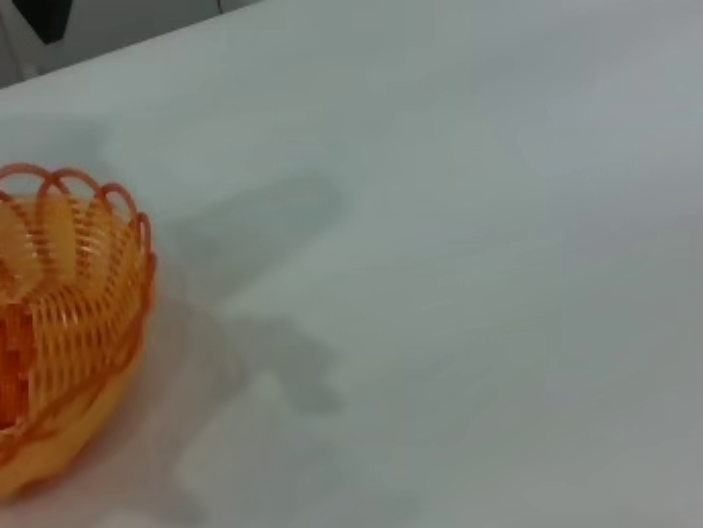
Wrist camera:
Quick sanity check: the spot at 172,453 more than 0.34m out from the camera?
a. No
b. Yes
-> b. Yes
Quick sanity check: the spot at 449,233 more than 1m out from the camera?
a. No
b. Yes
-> a. No
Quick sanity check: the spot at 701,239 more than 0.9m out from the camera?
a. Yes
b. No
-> b. No
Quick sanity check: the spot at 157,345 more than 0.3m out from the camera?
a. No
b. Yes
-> b. Yes
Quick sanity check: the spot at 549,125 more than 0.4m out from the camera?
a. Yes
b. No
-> a. Yes
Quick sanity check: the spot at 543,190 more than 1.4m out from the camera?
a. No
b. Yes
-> a. No
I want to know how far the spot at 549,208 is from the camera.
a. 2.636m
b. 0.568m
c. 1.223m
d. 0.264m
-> b. 0.568m
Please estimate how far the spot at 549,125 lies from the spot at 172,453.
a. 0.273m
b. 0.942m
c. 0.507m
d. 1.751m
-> a. 0.273m
